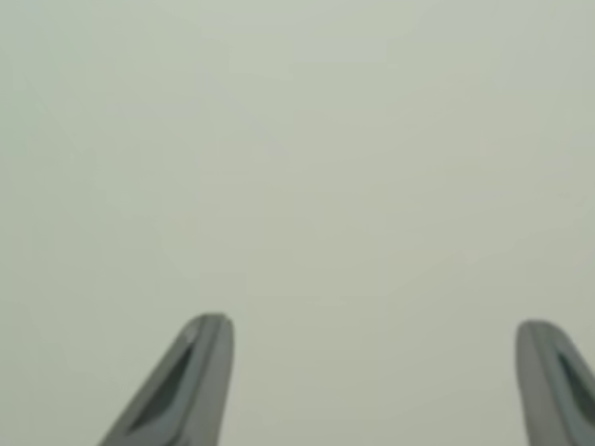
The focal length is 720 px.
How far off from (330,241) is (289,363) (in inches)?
5.68

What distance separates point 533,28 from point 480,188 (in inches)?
5.77

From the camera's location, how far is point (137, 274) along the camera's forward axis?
0.807 metres

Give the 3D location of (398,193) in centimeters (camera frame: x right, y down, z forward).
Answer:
(9.6, -2.8, 69.3)

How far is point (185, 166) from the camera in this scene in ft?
2.501

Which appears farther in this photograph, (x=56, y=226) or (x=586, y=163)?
(x=56, y=226)

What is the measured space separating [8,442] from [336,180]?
1.811 feet

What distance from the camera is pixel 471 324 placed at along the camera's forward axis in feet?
2.268

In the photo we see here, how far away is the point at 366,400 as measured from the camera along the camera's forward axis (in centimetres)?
74.3

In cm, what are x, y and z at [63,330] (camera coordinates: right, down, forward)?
(-27.0, 12.6, 85.4)

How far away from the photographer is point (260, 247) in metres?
0.752

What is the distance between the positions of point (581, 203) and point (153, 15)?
44.8cm

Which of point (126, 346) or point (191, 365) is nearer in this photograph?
point (191, 365)

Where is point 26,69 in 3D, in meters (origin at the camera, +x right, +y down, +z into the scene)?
(-0.281, -0.158, 0.804)

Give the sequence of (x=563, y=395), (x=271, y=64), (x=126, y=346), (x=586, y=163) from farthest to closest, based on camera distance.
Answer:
(x=126, y=346) > (x=271, y=64) > (x=586, y=163) > (x=563, y=395)

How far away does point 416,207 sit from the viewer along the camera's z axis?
690mm

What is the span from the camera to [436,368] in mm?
711

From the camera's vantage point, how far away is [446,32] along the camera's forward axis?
65.3cm

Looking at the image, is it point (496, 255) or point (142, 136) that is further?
point (142, 136)

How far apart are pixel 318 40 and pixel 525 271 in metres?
0.292

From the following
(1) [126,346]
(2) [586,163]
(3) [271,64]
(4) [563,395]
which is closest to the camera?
(4) [563,395]

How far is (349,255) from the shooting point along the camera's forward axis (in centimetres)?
72.1

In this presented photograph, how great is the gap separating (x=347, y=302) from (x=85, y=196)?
308 millimetres
